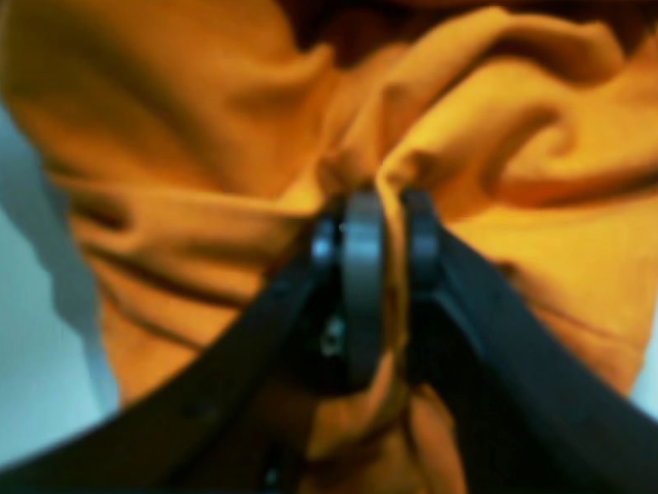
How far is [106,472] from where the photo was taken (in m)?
0.05

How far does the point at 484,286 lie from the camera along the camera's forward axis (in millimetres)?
79

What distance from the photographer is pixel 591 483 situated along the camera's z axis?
0.04m

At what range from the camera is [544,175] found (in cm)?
11.0

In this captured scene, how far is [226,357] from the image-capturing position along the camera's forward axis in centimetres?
7.1

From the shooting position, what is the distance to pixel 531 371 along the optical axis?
0.06m

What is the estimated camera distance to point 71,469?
51mm

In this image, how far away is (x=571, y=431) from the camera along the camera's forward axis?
0.05 m

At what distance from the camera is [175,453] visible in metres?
0.05

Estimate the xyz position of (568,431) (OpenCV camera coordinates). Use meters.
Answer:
(0.029, 0.022, 0.051)
